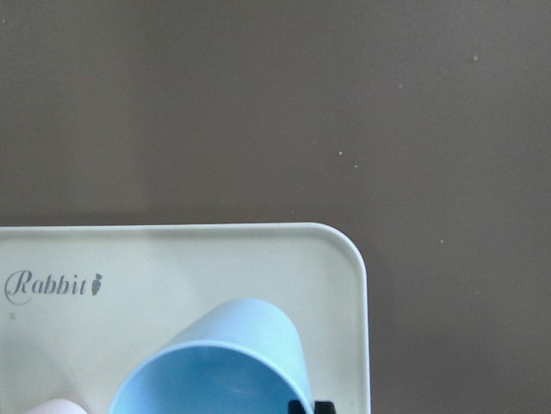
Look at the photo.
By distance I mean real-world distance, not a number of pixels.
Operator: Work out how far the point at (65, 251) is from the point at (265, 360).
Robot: 20.3 centimetres
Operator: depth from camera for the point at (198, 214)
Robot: 27.6 centimetres
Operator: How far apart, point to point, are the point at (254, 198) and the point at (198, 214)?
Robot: 4.2 centimetres
